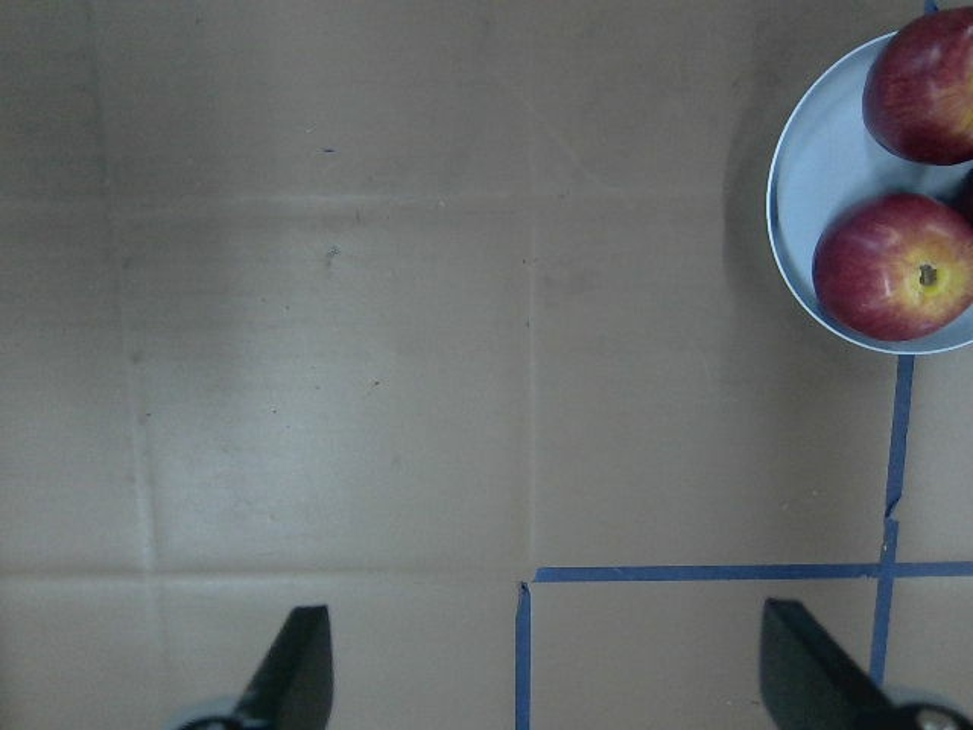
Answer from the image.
Horizontal and vertical move so the jaws point at the apple @ (893, 259)? Use a full sentence.
Before approaching the apple @ (893, 259), the arm must first move 19.1 centimetres to the right and 9.2 centimetres up.
Still short of the plate @ (829, 166) after the jaws advance 10 centimetres straight ahead? (Y/N)
Y
sideways + vertical offset from gripper axis to the plate @ (829, 166)
Use a full sentence.
The planar move that aligns the end effector with the plate @ (829, 166) is 18.4 centimetres to the right and 14.8 centimetres up.
how far ahead of the gripper tips is the apple @ (893, 259) along its axis
Use a full sentence.
Ignoring sideways offset, the apple @ (893, 259) is ahead of the fingertips along the gripper's axis by 21.0 centimetres.
